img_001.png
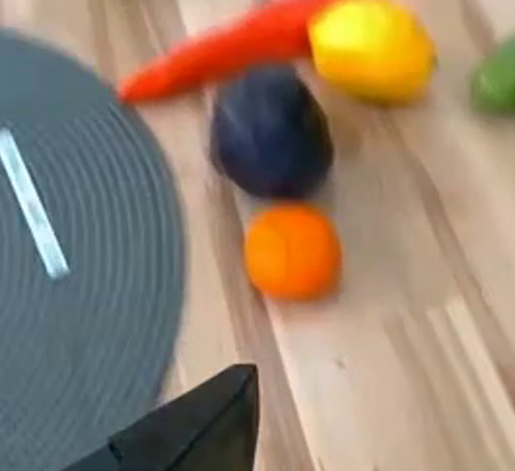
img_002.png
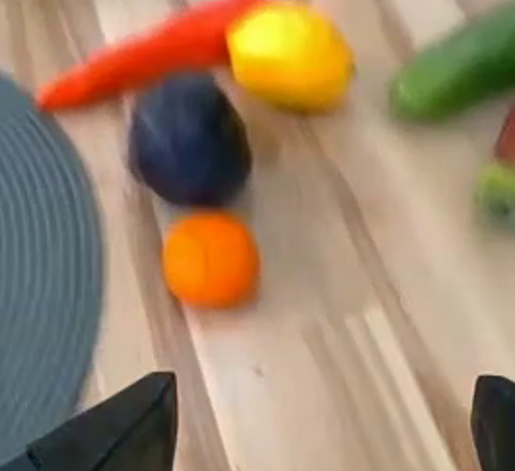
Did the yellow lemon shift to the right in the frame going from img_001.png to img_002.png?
no
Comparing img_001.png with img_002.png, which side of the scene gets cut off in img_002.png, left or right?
left
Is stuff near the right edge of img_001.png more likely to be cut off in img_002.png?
no
